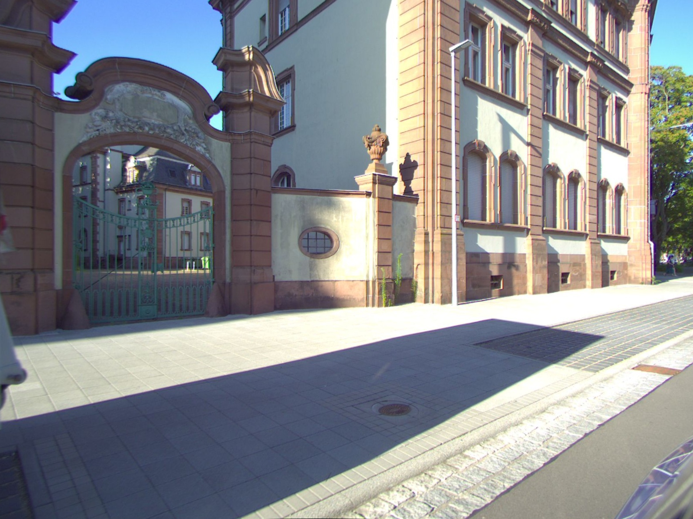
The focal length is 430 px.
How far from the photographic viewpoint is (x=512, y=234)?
1551 centimetres

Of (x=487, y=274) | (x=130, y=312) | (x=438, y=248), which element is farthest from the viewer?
(x=487, y=274)

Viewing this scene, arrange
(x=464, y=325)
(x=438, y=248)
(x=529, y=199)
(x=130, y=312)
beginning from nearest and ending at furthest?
(x=464, y=325) → (x=130, y=312) → (x=438, y=248) → (x=529, y=199)

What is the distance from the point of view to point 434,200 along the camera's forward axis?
1259 cm

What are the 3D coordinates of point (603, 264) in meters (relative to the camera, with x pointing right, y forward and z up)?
(11.49, 20.06, -0.21)

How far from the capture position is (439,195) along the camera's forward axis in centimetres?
1266

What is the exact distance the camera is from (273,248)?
10.7 m

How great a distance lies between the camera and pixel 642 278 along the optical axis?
75.3 ft

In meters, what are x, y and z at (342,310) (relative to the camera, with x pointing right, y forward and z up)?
(-0.12, 10.47, -1.19)

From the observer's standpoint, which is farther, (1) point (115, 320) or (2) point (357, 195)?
(2) point (357, 195)

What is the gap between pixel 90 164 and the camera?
176 ft

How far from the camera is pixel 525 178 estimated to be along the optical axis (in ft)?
52.6

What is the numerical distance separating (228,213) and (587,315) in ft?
28.6

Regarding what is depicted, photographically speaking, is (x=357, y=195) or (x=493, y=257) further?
(x=493, y=257)

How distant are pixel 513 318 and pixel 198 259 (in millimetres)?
7241

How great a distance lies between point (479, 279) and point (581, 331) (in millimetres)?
5489

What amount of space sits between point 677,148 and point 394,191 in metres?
49.2

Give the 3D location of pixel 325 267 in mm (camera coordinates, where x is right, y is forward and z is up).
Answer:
(-576, 11194, -183)

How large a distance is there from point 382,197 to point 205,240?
15.5 ft

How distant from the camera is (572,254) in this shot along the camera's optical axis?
18579 millimetres

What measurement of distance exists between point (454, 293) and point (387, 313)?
3.17 metres

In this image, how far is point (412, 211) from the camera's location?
500 inches

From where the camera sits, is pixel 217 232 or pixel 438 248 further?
pixel 438 248
